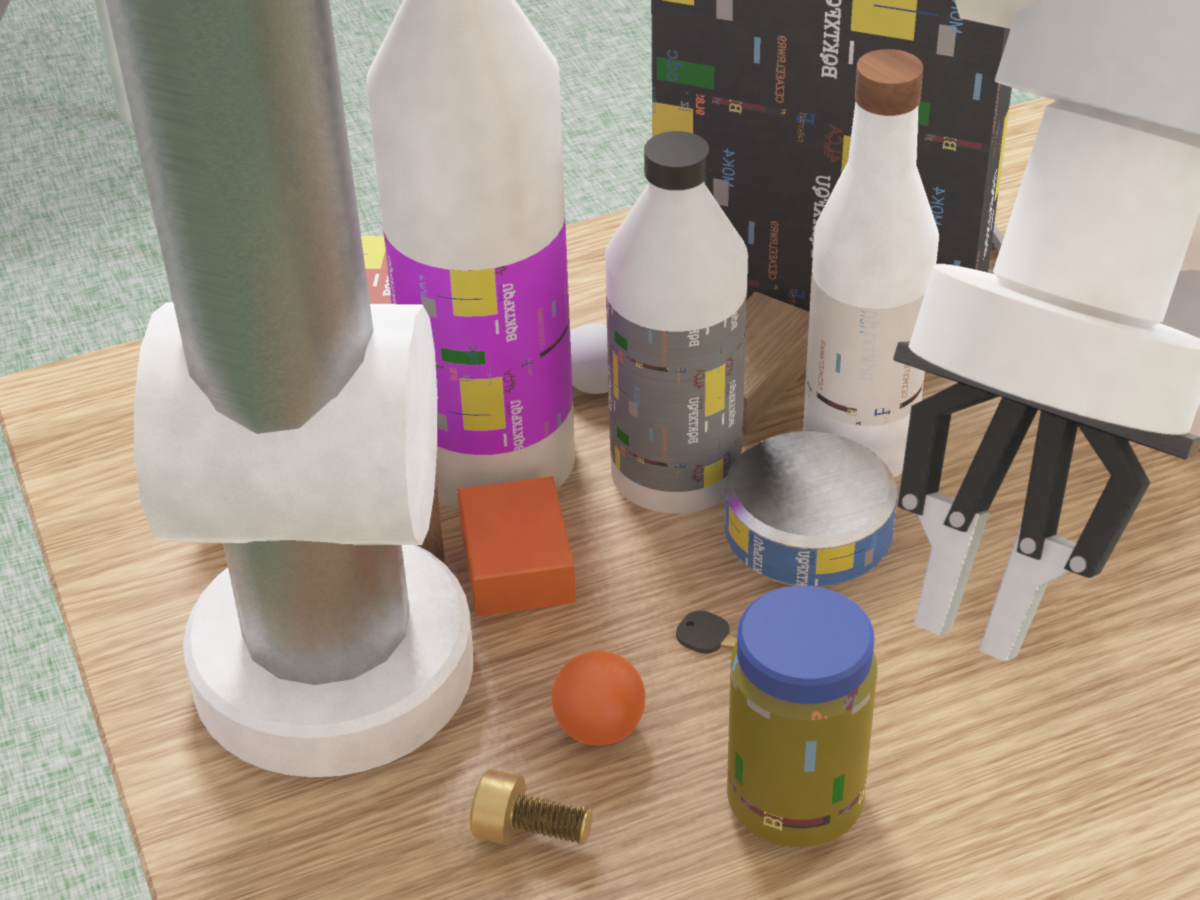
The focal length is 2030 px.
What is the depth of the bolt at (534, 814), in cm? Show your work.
Real size ≈ 5.2 cm
Edge pixels: (472, 801), (590, 827)
Size in pixels = √((590 - 472)² + (827 - 801)²) = 121 px
Distance from the camera = focal length · real size / size in pixels = 2030 · 5.2 / 121 = 87.2 cm
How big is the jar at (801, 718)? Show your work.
Real size ≈ 11.7 cm
Edge pixels: (798, 846), (806, 586)
Size in pixels = √((806 - 798)² + (846 - 586)²) = 260 px
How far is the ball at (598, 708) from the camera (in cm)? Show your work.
Real size ≈ 4.2 cm
Edge pixels: (598, 650), (598, 744)
Size in pixels = 744 - 650 = 94 px
Distance from the camera = focal length · real size / size in pixels = 2030 · 4.2 / 94 = 90.7 cm
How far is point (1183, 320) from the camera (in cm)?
105.9
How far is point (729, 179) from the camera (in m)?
1.095
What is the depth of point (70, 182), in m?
2.680
